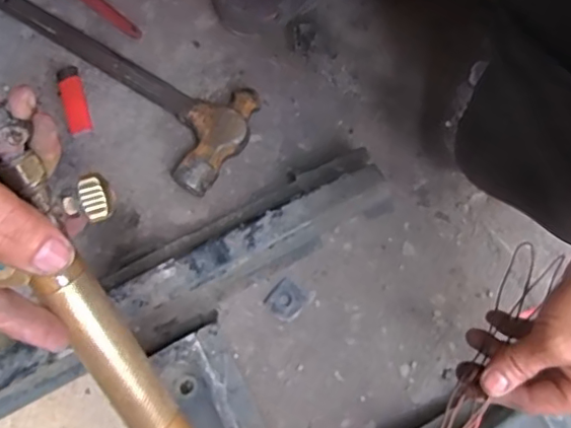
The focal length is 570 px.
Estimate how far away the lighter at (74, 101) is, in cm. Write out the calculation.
Edges: (65, 67), (82, 133)
Physical size ≈ 7.5 cm
Apparent size = √((82 - 65)² + (133 - 67)²) = 68 px
Distance = focal length × physical size / apparent size = 570 × 7.5 / 68 = 62.9 cm
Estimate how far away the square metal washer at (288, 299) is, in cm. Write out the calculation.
Edges: (299, 286), (273, 315)
Physical size ≈ 3.8 cm
Apparent size = √((299 - 273)² + (315 - 286)²) = 39 px
Distance = focal length × physical size / apparent size = 570 × 3.8 / 39 = 55.5 cm
